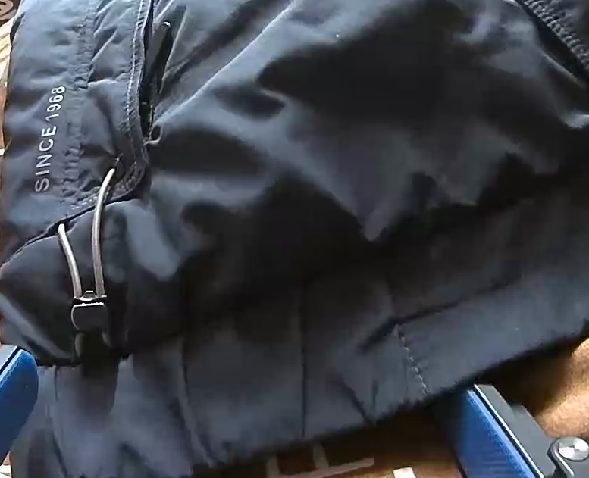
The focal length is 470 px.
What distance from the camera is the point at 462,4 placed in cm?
12.3

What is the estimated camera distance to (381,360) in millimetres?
104

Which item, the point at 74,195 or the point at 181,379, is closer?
the point at 181,379

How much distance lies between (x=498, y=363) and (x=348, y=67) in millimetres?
85

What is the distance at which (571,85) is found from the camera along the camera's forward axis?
0.11 metres

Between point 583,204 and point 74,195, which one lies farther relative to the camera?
point 74,195

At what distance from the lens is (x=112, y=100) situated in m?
0.15

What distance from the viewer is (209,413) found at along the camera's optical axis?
0.11 meters

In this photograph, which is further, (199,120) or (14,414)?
(199,120)

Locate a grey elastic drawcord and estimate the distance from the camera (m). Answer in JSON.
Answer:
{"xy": [98, 235], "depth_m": 0.122}

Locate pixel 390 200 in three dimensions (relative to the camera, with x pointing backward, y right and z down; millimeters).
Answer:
(-113, 24, -9)

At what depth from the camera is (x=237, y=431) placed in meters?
0.10

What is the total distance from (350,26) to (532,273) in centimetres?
8.3

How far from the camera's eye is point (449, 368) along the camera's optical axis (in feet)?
0.32

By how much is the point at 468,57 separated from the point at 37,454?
16.4cm

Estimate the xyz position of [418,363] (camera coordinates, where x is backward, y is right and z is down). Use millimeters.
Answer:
(-101, 28, 28)

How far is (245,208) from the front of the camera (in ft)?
0.37

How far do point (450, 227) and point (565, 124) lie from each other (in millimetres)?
44
